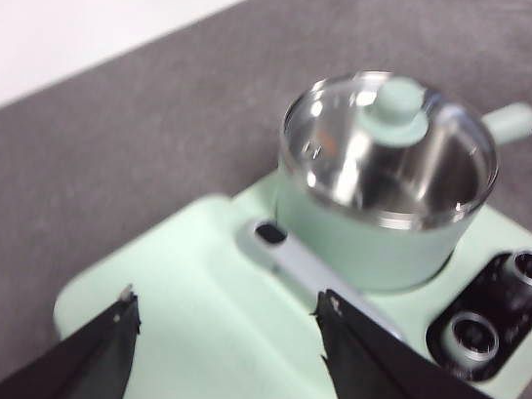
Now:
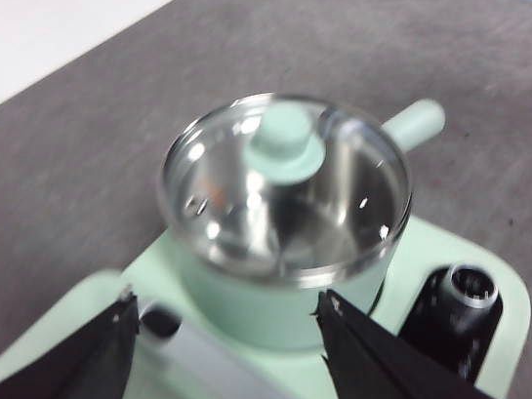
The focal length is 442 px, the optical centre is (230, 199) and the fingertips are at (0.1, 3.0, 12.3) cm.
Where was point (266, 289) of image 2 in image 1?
[358, 222]
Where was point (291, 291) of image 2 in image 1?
[377, 227]
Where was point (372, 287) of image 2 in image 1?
[443, 249]
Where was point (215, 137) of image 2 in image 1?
[332, 100]
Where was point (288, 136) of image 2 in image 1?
[402, 105]
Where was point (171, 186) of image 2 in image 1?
[289, 132]
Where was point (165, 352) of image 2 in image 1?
[275, 254]
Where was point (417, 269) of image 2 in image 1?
[483, 250]
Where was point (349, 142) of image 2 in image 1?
[446, 128]
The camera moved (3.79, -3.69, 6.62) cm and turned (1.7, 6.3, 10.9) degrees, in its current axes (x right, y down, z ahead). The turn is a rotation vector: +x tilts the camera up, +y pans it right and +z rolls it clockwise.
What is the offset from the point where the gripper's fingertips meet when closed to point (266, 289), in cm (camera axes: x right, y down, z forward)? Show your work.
Match in image 1: (358, 222)
Lens distortion: small
Without the rotation = (358, 222) rotated by (-1.7, -6.3, -10.9) degrees = (310, 215)
Shift in y = 215 - 289 = -74 px
Pixels from centre = 215 - 199 = 16 px
Depth = (focal length * move down - pixels from centre * move ahead) / shift = (442 * (-3.69) - 16 * 6.62) / (-74) = (-1630.98 - 105.92) / (-74) = -1736.9 / (-74) = 23.5 cm
Right of the camera = (x - centre x) * depth / focal length = (266 - 230) * 23.5 / 442 = 1.9 cm
Down from the camera = (y - centre y) * depth / focal length = (289 - 199) * 23.5 / 442 = 4.8 cm
From the fingertips = (right, down, depth) - fingertips = (1.9, 4.8, 23.5) - (0.1, 3.0, 12.3) = (1.8, 1.8, 11.2) cm
Between the fingers? no
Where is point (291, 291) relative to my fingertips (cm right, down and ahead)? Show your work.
Match in image 1: (377, 227)
Lens distortion: small
Without the rotation = (377, 227) rotated by (-1.7, -6.3, -10.9) degrees = (329, 216)
Shift in y = 216 - 291 = -75 px
Pixels from centre = 216 - 199 = 17 px
Depth = (focal length * move down - pixels from centre * move ahead) / shift = (442 * (-3.69) - 17 * 6.62) / (-75) = (-1630.98 - 112.54) / (-75) = -1743.52 / (-75) = 23.2 cm
Right of the camera = (x - centre x) * depth / focal length = (291 - 230) * 23.2 / 442 = 3.2 cm
Down from the camera = (y - centre y) * depth / focal length = (291 - 199) * 23.2 / 442 = 4.8 cm
From the fingertips = (right, down, depth) - fingertips = (3.2, 4.8, 23.2) - (0.1, 3.0, 12.3) = (3.1, 1.8, 10.9) cm
Between the fingers? no
